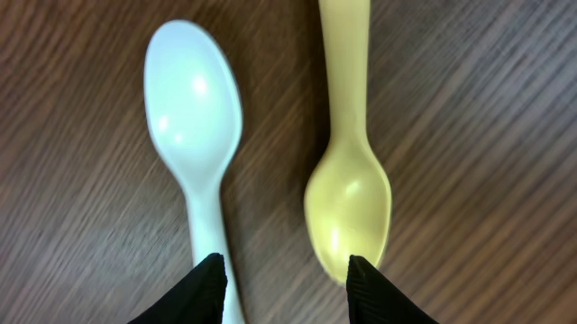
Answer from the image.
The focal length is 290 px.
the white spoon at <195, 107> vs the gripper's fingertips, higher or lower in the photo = higher
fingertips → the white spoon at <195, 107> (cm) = 6.1
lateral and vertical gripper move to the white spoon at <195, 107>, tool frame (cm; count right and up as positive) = -3.0, 4.7
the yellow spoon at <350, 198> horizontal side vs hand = right
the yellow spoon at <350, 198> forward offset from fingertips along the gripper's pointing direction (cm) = 2.0
